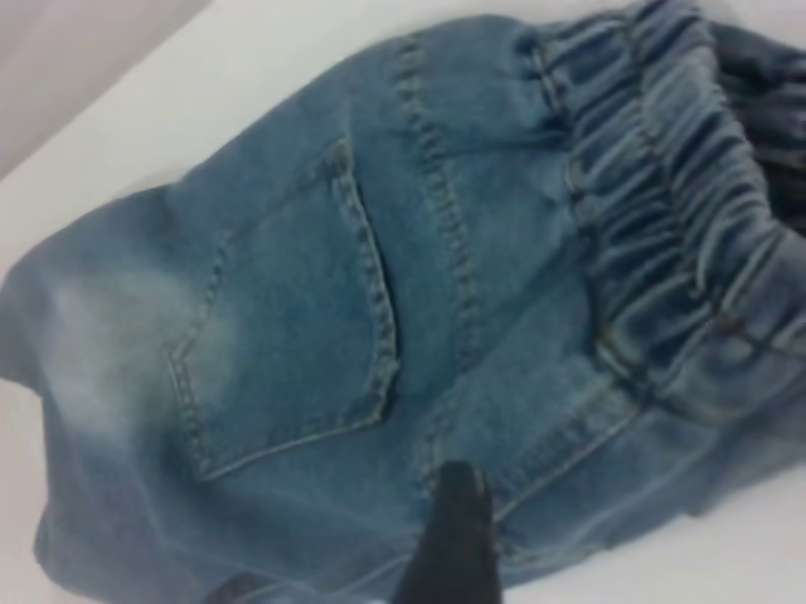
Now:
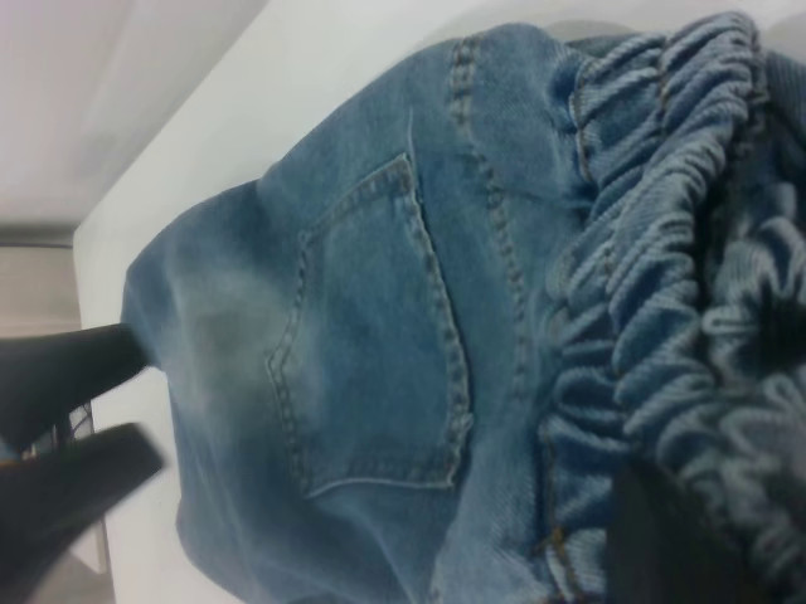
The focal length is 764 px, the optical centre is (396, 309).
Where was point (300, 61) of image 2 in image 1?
[224, 74]
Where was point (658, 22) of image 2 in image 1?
hidden
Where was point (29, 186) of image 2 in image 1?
out of view
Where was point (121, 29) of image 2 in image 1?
[29, 37]
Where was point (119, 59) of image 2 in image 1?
[18, 68]
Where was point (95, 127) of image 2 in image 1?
out of view
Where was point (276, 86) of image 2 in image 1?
[196, 96]
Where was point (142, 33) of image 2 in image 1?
[50, 43]
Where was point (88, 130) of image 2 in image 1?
out of view
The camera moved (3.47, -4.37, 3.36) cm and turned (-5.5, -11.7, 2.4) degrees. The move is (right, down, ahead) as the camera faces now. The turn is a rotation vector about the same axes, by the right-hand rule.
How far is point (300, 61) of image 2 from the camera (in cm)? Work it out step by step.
Same point in image 1: (224, 74)
Lens distortion: small
With the camera's turn undone = (224, 74) rotated by (5.5, 11.7, -2.4) degrees = (369, 3)
Shift in x = 369 - 300 = 69 px
Pixels from centre = 369 - 396 = -27 px
Depth = (focal length * move right - pixels from centre * move ahead) / shift = (764 * 3.47 - (-27) * 3.36) / 69 = (2651.08 - (-90.72)) / 69 = 2741.8 / 69 = 39.7 cm
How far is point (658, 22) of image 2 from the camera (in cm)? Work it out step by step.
Same point in image 1: hidden, so can't triangulate
Depth by eye: about 22.1 cm
